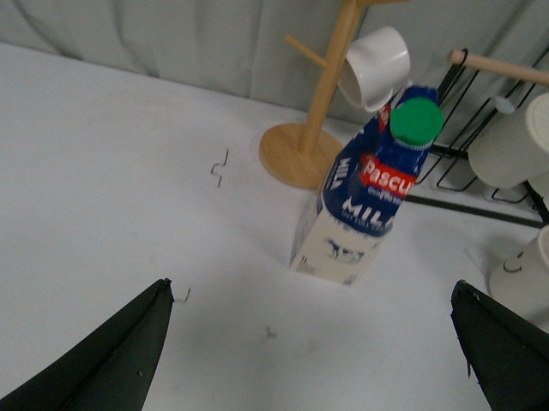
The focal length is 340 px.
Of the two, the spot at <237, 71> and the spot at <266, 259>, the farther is the spot at <237, 71>.
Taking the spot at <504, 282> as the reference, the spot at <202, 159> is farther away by 7.2 cm.
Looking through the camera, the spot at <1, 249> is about 32.3 cm away.
